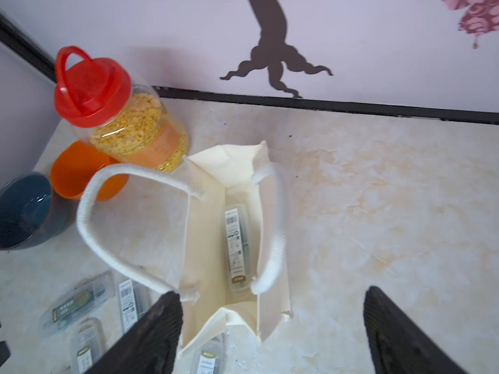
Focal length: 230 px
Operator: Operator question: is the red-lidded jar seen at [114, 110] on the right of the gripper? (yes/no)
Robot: No
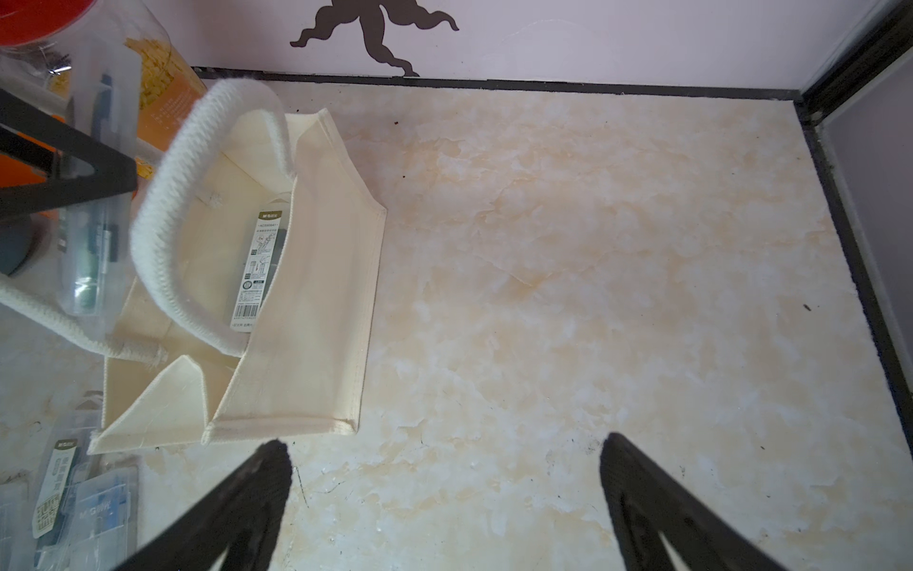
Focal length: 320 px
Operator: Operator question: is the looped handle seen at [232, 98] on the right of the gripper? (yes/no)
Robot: No
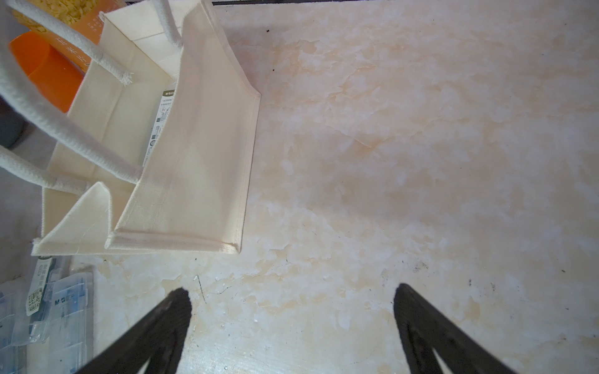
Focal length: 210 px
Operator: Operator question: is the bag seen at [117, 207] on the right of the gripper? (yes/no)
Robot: No
